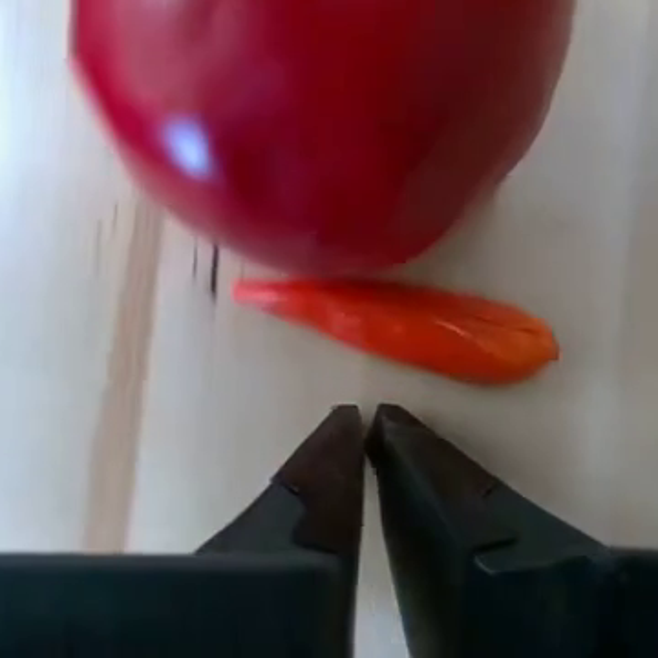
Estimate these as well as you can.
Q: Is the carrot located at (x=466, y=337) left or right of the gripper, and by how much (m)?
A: Right: 0.013 m
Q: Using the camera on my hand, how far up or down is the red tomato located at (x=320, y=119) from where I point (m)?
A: Up: 0.055 m
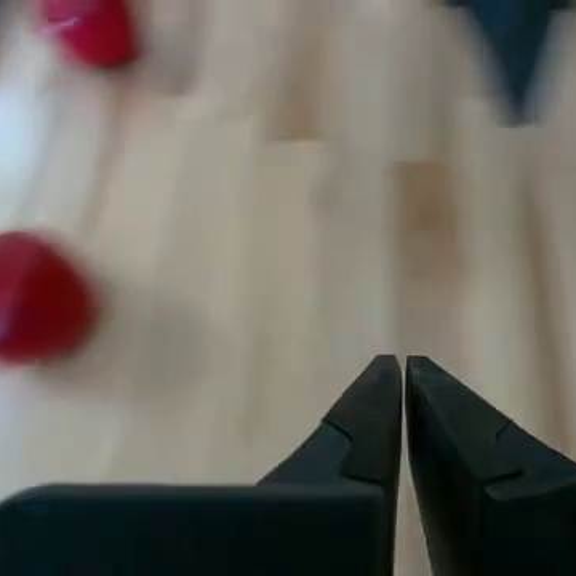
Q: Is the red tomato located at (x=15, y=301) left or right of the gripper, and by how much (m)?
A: Left: 0.167 m
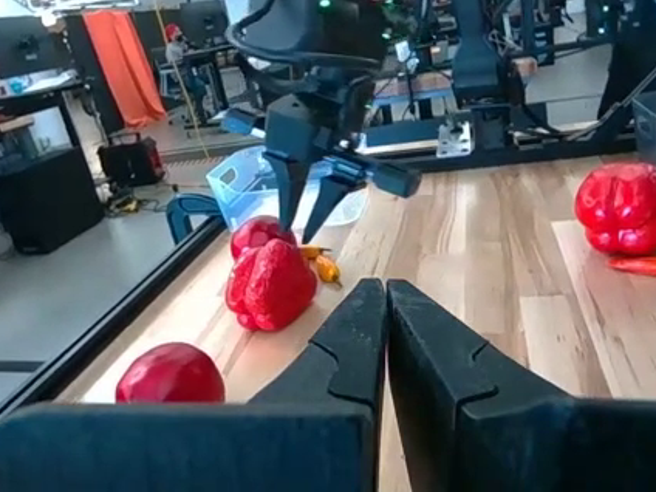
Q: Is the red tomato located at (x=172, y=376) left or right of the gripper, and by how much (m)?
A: Left: 0.116 m
